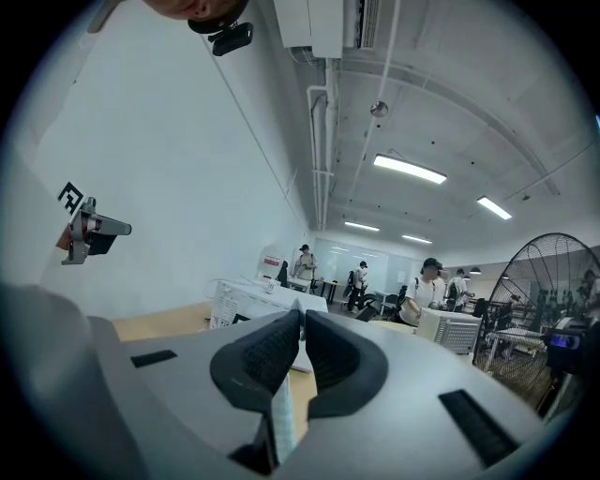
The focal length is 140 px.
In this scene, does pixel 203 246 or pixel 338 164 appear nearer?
pixel 203 246

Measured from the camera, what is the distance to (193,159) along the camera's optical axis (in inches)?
24.95

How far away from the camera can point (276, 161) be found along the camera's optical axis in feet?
5.444

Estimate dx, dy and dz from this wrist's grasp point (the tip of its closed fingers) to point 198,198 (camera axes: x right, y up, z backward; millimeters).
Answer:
(-646, 325, -646)

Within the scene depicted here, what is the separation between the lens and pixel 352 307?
4.269 metres

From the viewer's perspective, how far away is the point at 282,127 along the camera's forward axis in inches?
61.36

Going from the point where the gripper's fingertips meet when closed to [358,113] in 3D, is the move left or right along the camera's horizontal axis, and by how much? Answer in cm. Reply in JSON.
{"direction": "right", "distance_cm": 95.9}

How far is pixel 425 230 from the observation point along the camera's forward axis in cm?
443.7

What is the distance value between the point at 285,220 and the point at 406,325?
2.359m

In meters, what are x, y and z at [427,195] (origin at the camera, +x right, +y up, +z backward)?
(3.506, 1.295, -3.106)

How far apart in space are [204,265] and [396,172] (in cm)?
402.5

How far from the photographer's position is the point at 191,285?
31.67 inches

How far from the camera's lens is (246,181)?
3.930ft

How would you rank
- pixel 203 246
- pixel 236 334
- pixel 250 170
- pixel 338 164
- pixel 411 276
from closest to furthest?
1. pixel 236 334
2. pixel 203 246
3. pixel 250 170
4. pixel 338 164
5. pixel 411 276

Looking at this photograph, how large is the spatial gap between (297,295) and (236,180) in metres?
1.024

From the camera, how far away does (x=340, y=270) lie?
5.112 meters

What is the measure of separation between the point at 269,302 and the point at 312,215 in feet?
15.613

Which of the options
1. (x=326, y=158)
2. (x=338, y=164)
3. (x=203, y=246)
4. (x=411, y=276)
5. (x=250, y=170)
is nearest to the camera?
(x=203, y=246)

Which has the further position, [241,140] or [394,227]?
[394,227]

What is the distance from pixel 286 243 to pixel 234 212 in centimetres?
183.3

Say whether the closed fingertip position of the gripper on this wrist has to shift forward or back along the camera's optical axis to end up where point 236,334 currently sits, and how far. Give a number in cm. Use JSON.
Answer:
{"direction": "back", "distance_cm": 4.1}

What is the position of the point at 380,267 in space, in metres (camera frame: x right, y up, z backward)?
(2.931, -0.985, -4.884)

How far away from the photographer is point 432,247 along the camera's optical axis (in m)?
4.524

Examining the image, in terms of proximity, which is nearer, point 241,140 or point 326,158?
point 241,140

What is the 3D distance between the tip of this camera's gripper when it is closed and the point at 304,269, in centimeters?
357.1

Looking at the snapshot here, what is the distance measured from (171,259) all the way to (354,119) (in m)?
3.088

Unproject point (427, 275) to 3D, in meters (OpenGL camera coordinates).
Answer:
(1.509, -0.404, -1.343)
